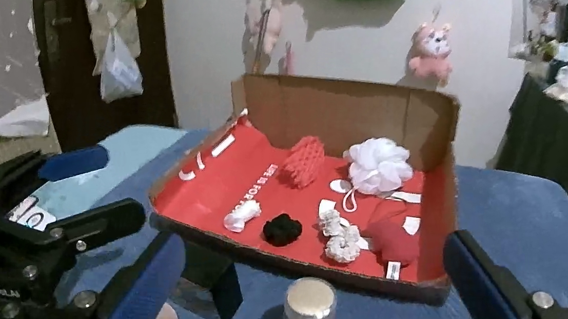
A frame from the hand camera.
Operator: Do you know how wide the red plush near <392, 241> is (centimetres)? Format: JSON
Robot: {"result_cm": 4.0}
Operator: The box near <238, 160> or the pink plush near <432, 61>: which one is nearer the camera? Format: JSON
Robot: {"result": "box"}
